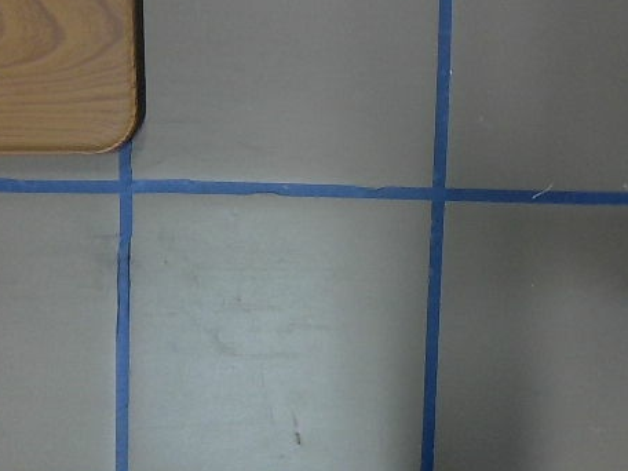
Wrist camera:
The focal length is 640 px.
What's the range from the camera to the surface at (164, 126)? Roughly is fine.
Roughly 50 centimetres from the viewpoint.

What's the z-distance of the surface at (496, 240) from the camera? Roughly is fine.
Estimated at 49 centimetres.

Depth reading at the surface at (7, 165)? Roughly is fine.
I'd say 51 centimetres.

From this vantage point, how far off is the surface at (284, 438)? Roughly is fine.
Somewhere near 50 centimetres.

